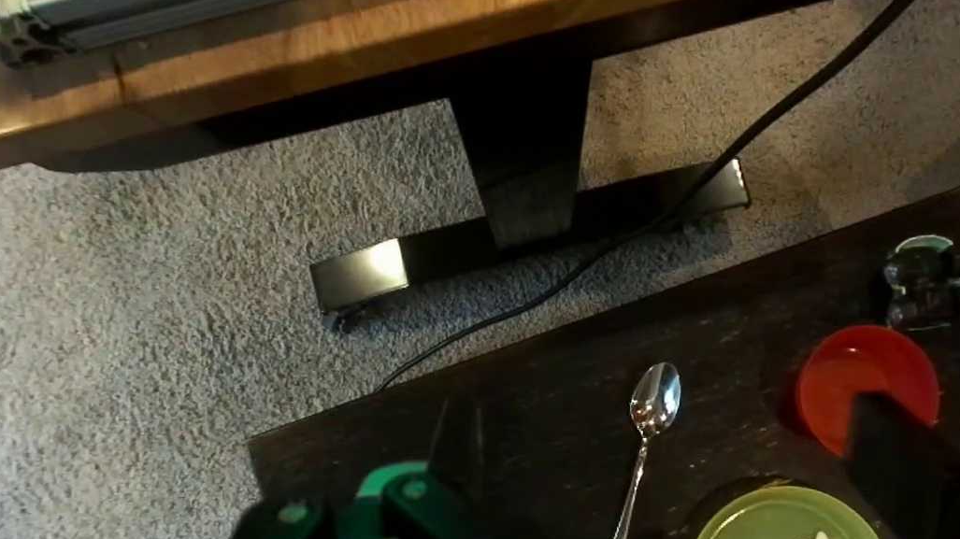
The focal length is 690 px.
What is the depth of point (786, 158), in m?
1.070
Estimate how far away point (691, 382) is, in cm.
63.6
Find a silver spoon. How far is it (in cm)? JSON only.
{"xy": [655, 400], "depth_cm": 62.8}
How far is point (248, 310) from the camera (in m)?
1.092
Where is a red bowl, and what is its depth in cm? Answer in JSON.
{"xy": [866, 360], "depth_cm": 61.6}
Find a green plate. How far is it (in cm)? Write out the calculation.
Position in the image: (771, 518)
Edge pixels: (707, 524), (877, 535)
Span in pixels = sqrt((877 - 707)^2 + (535 - 524)^2) = 170 px
Actual span ≈ 15.2 cm
Depth = focal length * actual span / span in pixels = 690 * 15.2 / 170 = 61.7 cm
